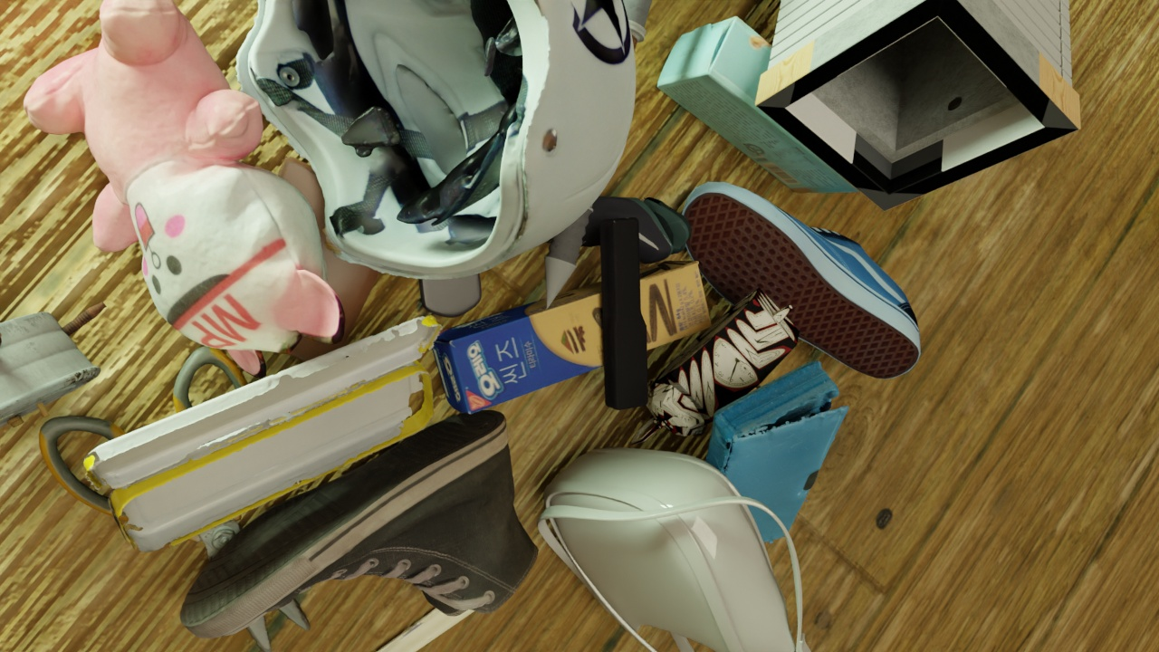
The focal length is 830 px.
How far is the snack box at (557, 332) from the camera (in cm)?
61.9
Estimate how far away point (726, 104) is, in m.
0.629
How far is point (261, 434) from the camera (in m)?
0.494
